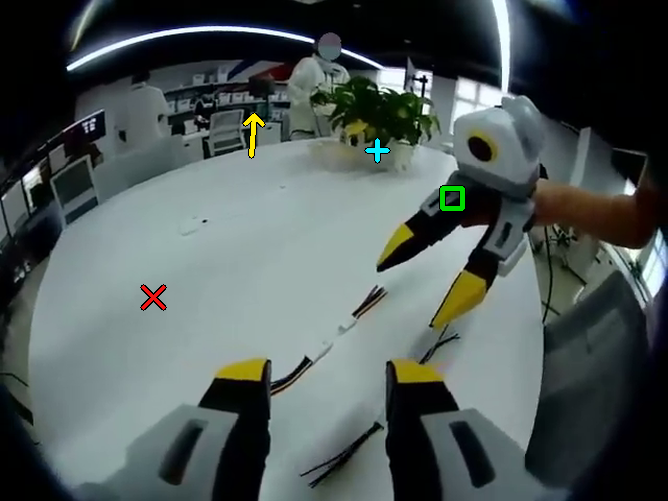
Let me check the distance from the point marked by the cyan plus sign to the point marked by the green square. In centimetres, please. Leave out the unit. 50.2
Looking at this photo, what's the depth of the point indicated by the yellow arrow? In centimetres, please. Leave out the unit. 352.1
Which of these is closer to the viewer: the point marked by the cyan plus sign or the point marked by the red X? point marked by the red X
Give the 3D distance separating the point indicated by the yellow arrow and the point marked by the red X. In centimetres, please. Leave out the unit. 460.3
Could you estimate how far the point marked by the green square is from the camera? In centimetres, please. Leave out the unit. 17.7
